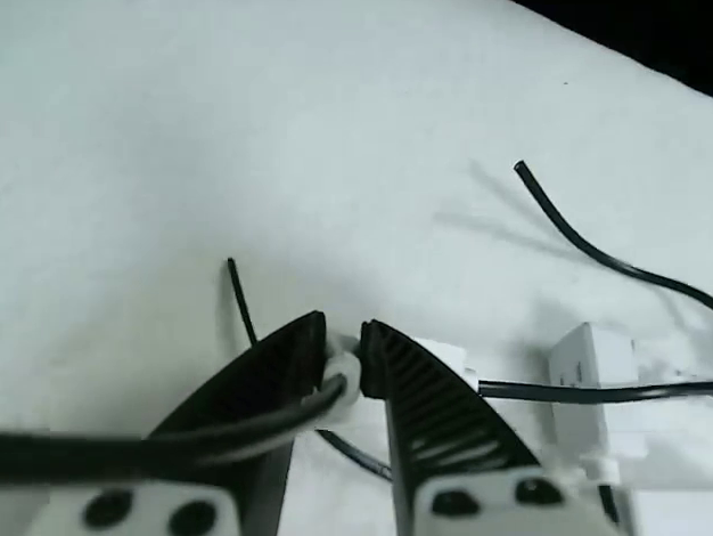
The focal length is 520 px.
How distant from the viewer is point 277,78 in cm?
28.2

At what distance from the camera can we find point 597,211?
25.7 cm

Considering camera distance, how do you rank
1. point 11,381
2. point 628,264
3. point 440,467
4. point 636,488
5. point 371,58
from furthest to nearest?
1. point 371,58
2. point 628,264
3. point 11,381
4. point 636,488
5. point 440,467

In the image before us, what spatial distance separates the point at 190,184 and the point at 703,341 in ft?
0.82

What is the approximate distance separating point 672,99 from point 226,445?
306 mm

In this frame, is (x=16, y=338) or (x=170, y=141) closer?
(x=16, y=338)

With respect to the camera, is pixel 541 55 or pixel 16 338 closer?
pixel 16 338

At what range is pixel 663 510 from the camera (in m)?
0.18

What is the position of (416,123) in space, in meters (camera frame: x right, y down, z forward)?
(0.031, -0.076, 0.272)

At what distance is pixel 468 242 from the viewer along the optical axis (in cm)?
24.7

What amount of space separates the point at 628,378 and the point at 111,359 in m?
0.21

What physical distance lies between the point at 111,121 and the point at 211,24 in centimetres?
8.2

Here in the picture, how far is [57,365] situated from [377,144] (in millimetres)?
178

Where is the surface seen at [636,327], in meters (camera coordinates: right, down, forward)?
(0.126, 0.027, 0.236)

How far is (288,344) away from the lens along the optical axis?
0.12 meters

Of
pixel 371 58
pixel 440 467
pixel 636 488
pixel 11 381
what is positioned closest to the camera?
pixel 440 467

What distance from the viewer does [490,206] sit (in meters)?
0.26

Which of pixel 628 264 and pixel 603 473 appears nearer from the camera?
pixel 603 473

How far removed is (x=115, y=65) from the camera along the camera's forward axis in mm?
284

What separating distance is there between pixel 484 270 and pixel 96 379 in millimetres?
175

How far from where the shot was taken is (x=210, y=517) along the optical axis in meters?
0.07

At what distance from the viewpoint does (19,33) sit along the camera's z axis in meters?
0.29

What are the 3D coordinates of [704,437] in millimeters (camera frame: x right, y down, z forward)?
(146, 71, 218)
